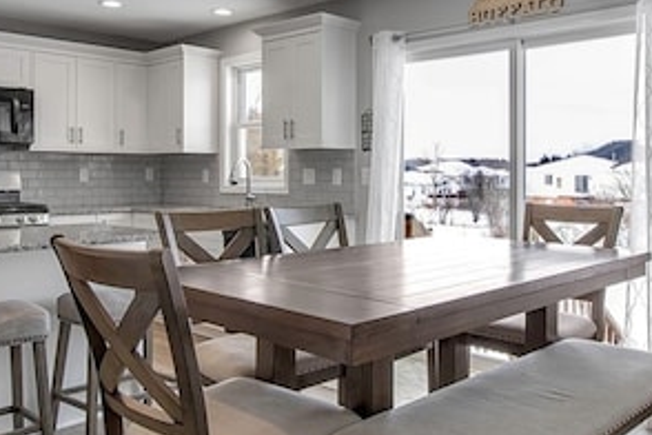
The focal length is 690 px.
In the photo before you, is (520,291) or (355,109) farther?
(355,109)

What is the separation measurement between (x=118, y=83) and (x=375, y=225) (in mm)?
2760

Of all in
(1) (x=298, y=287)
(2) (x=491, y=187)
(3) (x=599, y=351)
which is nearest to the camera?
(1) (x=298, y=287)

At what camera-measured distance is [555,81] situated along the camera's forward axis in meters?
3.74

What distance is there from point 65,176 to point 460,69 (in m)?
3.50

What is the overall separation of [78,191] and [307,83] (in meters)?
2.52

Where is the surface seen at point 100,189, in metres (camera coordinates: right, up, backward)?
(-1.95, 0.25, -6.13)

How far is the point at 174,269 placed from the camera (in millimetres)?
1334

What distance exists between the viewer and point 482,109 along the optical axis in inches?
161

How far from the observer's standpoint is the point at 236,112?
5712 mm

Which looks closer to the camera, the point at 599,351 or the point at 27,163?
the point at 599,351

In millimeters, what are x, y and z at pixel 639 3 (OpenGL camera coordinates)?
(1498, 1022, -3159)

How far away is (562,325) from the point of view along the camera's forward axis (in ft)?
8.56

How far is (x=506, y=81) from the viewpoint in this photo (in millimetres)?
3958

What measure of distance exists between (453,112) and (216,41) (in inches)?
96.5

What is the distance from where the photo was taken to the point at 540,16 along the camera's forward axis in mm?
3636

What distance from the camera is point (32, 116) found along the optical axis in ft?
17.3

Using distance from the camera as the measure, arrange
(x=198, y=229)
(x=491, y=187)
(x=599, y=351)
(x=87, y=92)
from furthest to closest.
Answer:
(x=87, y=92) → (x=491, y=187) → (x=198, y=229) → (x=599, y=351)

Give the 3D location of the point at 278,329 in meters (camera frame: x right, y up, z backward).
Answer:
(-0.10, -0.24, -1.53)

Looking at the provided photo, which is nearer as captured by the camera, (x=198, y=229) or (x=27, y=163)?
(x=198, y=229)

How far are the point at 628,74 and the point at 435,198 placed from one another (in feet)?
4.67

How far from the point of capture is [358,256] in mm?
2453

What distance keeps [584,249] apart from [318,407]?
135 centimetres
